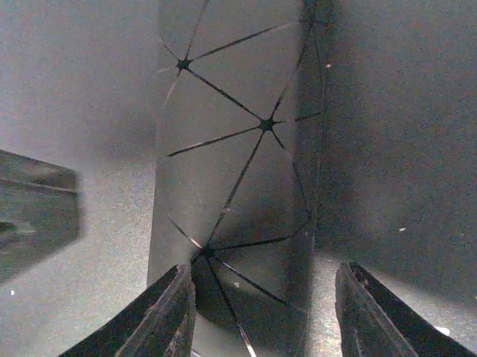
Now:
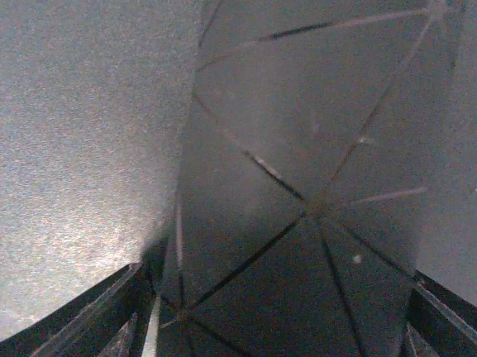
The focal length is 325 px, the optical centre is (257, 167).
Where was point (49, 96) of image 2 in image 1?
[109, 180]
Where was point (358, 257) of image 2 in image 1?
[237, 283]
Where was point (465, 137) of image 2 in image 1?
[381, 187]
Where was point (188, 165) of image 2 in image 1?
[154, 225]
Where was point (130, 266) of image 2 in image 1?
on the gripper
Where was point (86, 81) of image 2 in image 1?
[126, 169]
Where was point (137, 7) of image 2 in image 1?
[148, 121]
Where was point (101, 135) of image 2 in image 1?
[136, 202]
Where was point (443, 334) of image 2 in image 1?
on the gripper
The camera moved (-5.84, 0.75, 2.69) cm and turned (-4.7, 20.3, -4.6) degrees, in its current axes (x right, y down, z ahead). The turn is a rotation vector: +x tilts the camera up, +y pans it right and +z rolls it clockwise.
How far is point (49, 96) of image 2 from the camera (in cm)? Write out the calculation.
Same point in image 1: (109, 180)
Lens distortion: small
Without the rotation = (109, 180) rotated by (4.7, -20.3, 4.6) degrees = (-66, 132)
Parallax in x = -66 - 49 = -115 px
Pixels from centre = -66 - 257 = -323 px
Depth = (focal length * move right - pixels from centre * move ahead) / parallax = (325 * (-5.84) - (-323) * 2.69) / (-115) = (-1898 - (-868.87)) / (-115) = -1029.13 / (-115) = 8.9 cm
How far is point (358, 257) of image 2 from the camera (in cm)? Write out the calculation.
Same point in image 1: (237, 283)
Lens distortion: small
Without the rotation = (237, 283) rotated by (4.7, -20.3, 4.6) degrees = (107, 256)
Parallax in x = 107 - 358 = -251 px
Pixels from centre = 107 - 257 = -150 px
Depth = (focal length * move right - pixels from centre * move ahead) / parallax = (325 * (-5.84) - (-150) * 2.69) / (-251) = (-1898 - (-403.5)) / (-251) = -1494.5 / (-251) = 6.0 cm
